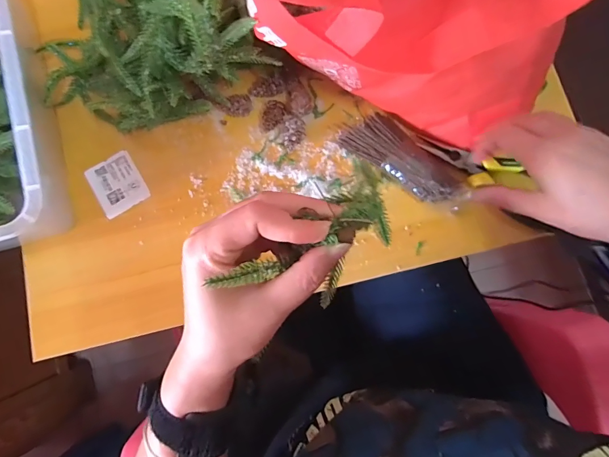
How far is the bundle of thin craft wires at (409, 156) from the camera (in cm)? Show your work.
Opposite edges: (353, 124), (464, 198)
Real size ≈ 13.6 cm
Apparent size = √((464 - 353)² + (198 - 124)²) = 133 px
Focal length ≈ 380 px
Depth = focal length · real size / apparent size = 380 · 13.6 / 133 = 38.9 cm
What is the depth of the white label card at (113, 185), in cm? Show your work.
Opposite edges: (102, 161), (129, 209)
Real size ≈ 5.7 cm
Apparent size = √((129 - 102)² + (209 - 161)²) = 55 px
Depth = focal length · real size / apparent size = 380 · 5.7 / 55 = 39.4 cm
